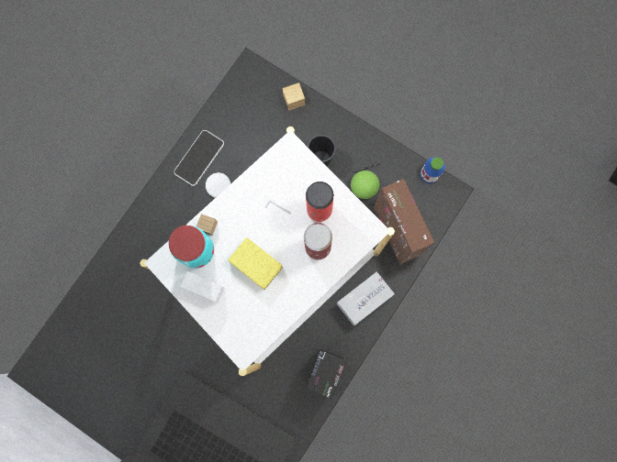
How far is the box seen at x=364, y=298 from me, looking through this camera (cm)? A rough figure will do.
Answer: Around 152 centimeters.
What's the depth of the block seen at x=207, y=224 in this frame (cm)? A rough figure will do.
Answer: Around 127 centimeters.
Please tell me whether the can seen at x=319, y=201 or the spot at x=404, y=334 is farther from the camera.
Answer: The spot at x=404, y=334.
The spot at x=292, y=104 closer than the spot at x=7, y=318?
Answer: Yes.
What's the camera's distance to the spot at x=555, y=79 (cm)? A rough figure will do.
Answer: Around 264 centimeters.
Can you tell how far the spot at x=229, y=240 is from the camera (cm)? A rough figure will do.
Answer: Around 129 centimeters.
How far away from the viewer does the spot at x=261, y=257 sit (cm)? A rough figure will do.
Answer: Around 126 centimeters.
What's the depth of the spot at x=599, y=237 in this frame (cm)? A rough figure will do.
Answer: Around 252 centimeters.
